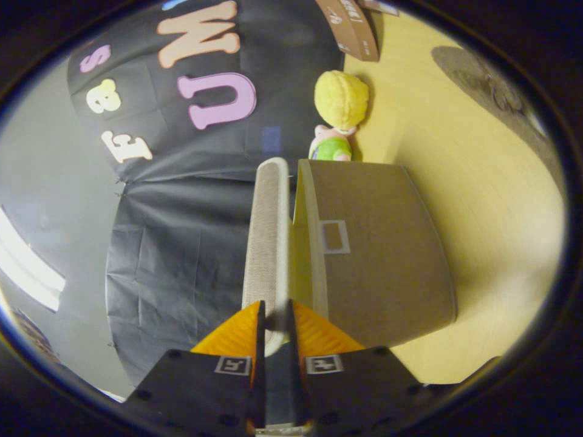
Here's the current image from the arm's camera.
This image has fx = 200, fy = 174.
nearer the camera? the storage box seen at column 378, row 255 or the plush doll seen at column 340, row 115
The storage box
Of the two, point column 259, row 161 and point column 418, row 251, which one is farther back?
Point column 259, row 161
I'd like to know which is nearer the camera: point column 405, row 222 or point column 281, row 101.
Point column 405, row 222
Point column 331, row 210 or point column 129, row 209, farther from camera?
Point column 129, row 209
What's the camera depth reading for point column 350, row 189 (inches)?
Approx. 9.4 inches
